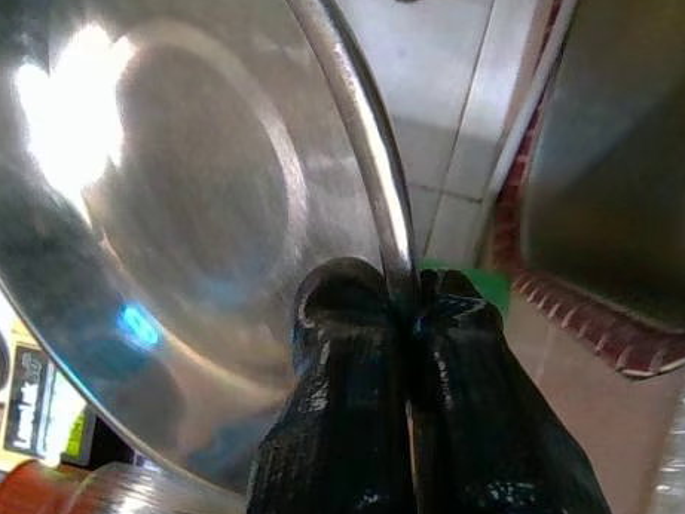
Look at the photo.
> distance camera point (232, 381)
[inches]
7.4 inches
> depth of point (546, 323) relative to point (42, 250), how much more
[inches]
2.7 inches
> Distance from camera to point (24, 262): does it exceed 10 inches?
no
> Please report the distance between the lens and the bowl at (146, 180). [inches]
7.4 inches
> Depth of point (92, 242) from the viewer (inches)?
8.1 inches
> How far does point (208, 428) lie from the point of view of this shot (inches)?
7.3 inches
